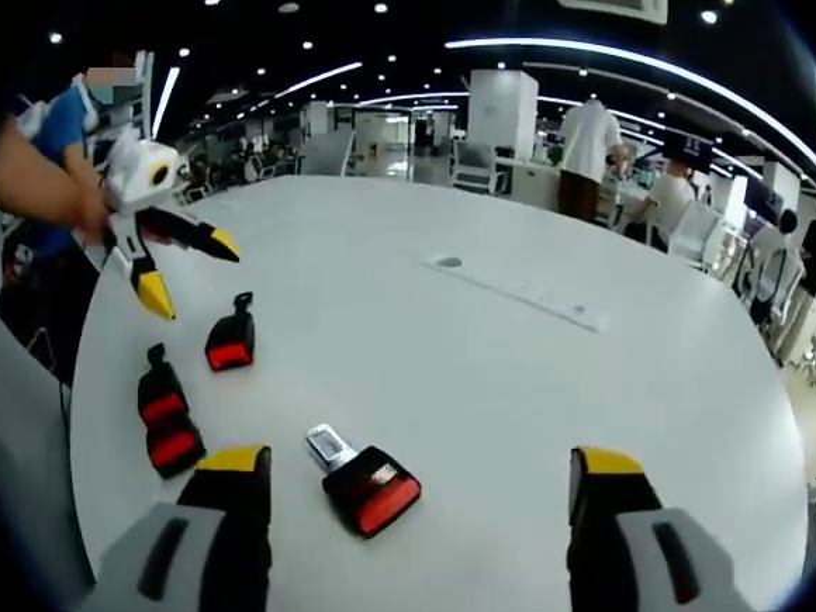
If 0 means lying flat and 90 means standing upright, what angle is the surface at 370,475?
approximately 1°
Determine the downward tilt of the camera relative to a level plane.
approximately 33°
